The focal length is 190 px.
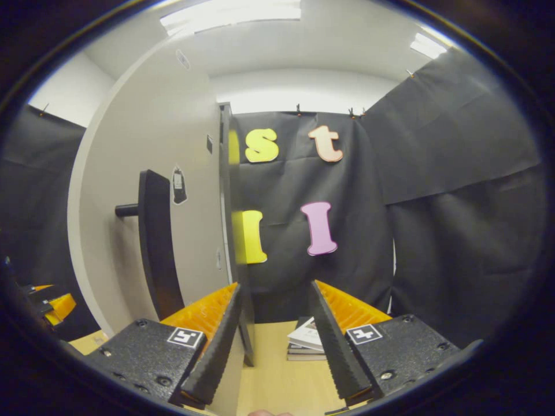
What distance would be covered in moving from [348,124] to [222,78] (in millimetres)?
1007

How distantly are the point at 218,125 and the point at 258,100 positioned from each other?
2.835ft

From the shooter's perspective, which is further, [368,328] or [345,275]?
[345,275]

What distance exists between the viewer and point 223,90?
1054 millimetres

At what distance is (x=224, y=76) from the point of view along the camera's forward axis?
1039mm

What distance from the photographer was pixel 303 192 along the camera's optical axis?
93.7cm

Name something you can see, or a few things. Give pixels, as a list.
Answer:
- black door handle [155,243]

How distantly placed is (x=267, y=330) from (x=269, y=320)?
10.1 centimetres

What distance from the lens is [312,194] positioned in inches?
36.76

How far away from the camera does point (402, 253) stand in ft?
2.571

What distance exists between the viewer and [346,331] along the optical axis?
0.066 metres

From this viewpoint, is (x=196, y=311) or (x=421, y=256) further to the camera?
(x=421, y=256)

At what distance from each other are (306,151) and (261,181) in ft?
1.045

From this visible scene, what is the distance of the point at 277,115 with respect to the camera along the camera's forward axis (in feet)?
3.364

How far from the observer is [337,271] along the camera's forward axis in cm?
86.0

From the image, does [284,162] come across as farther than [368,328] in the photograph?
Yes

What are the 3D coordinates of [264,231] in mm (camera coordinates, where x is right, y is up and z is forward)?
(-64, -131, 905)

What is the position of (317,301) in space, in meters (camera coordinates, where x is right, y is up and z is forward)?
(0.030, -0.077, 0.116)
